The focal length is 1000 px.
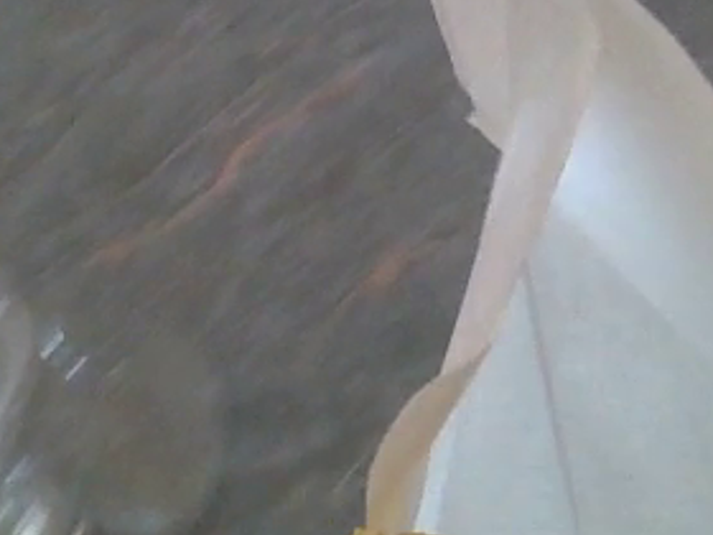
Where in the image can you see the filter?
(670, 424)

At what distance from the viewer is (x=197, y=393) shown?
0.457 metres

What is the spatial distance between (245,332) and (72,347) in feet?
0.361

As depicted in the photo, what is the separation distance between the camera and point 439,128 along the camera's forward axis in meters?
0.428

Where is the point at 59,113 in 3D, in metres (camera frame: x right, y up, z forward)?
(-0.172, 0.090, 0.582)

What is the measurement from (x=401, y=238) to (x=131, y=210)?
0.557 feet

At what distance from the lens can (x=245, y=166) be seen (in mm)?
485

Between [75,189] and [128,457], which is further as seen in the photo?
[75,189]

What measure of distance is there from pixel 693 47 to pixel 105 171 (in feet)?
1.037

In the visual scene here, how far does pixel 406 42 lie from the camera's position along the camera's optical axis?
0.453 m

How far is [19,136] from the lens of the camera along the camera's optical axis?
23.55 inches

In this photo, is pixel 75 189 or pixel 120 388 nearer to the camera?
pixel 120 388

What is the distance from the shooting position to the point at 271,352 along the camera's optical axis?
0.441 m

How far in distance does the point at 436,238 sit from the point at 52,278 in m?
0.234

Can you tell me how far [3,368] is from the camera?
1.197 feet

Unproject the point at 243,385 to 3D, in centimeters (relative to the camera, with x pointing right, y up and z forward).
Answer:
(-4.9, -5.1, 44.4)

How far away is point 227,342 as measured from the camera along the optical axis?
0.456 meters
